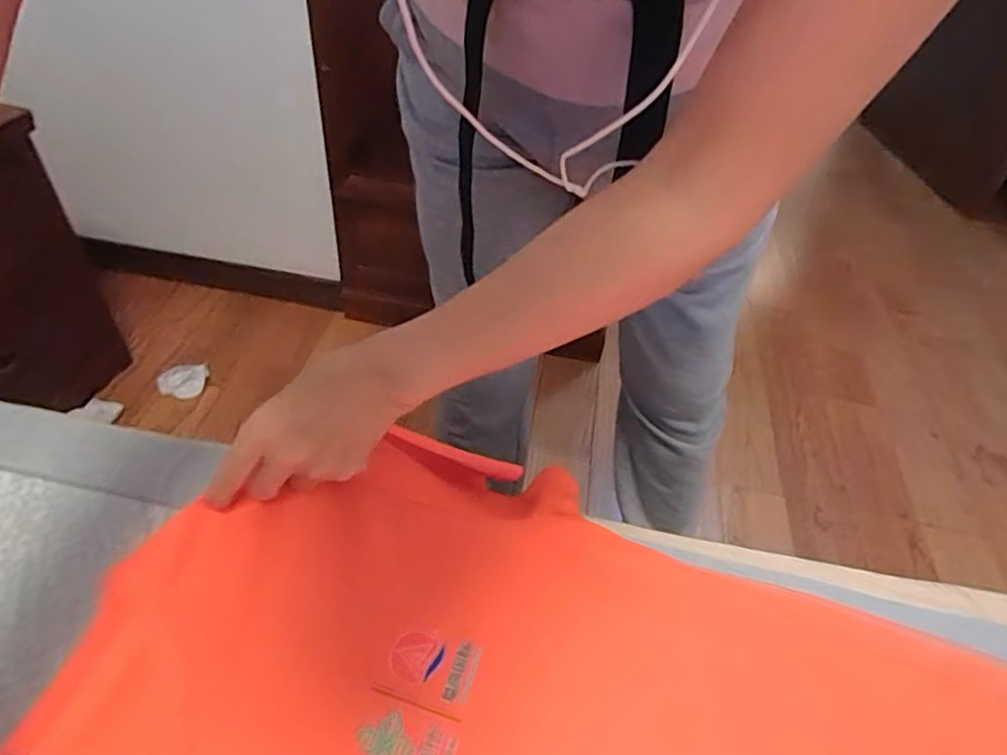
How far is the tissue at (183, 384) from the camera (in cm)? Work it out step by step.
Opposite edges: (156, 381), (206, 381)
Actual span ≈ 10.5 cm
Span in pixels = 206 - 156 = 50 px
Focal length ≈ 610 px
Depth = focal length * actual span / span in pixels = 610 * 10.5 / 50 = 128.1 cm
